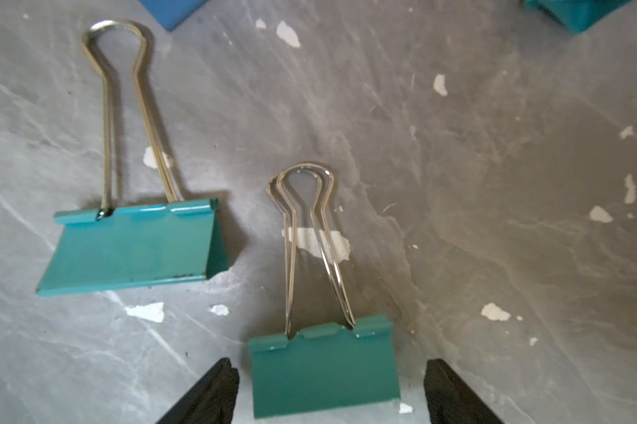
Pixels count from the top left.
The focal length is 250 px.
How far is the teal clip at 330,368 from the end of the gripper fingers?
around 8 millimeters
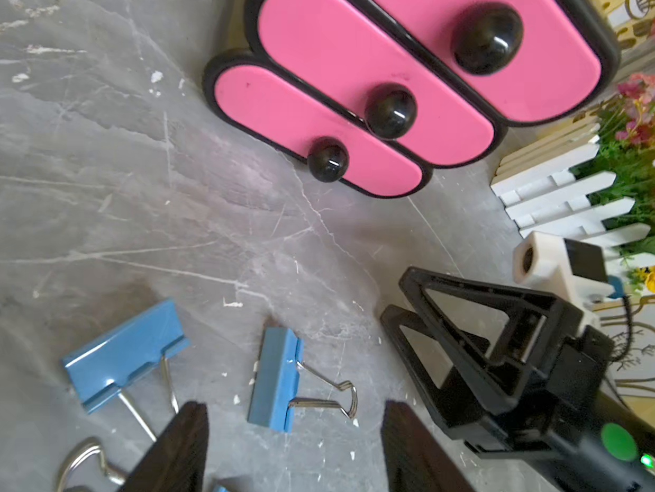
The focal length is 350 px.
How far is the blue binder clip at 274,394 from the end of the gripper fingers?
around 112 millimeters
